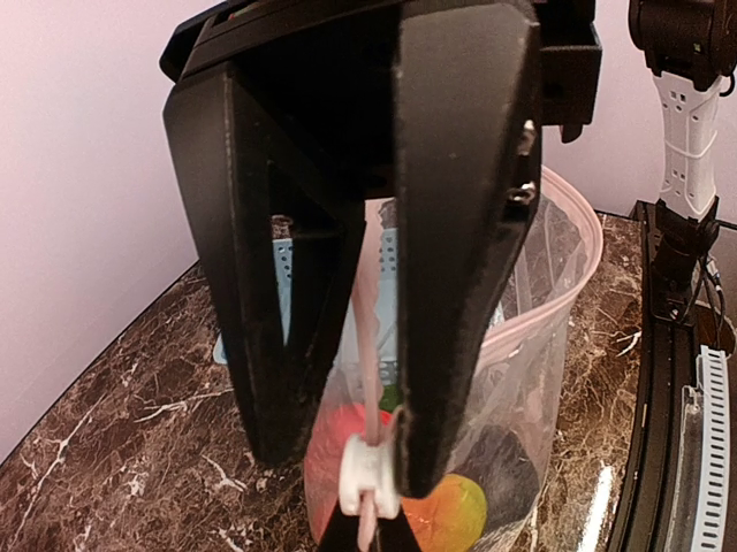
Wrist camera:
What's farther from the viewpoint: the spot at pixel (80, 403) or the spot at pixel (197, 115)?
I'd go with the spot at pixel (80, 403).
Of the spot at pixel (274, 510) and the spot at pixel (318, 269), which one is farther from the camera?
The spot at pixel (274, 510) is more distant.
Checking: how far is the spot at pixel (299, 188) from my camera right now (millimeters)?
The spot at pixel (299, 188) sits about 85 mm away.
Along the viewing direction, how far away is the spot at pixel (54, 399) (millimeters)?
The camera is 490 mm from the spot at pixel (54, 399).
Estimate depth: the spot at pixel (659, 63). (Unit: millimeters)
Its depth is about 236 mm.
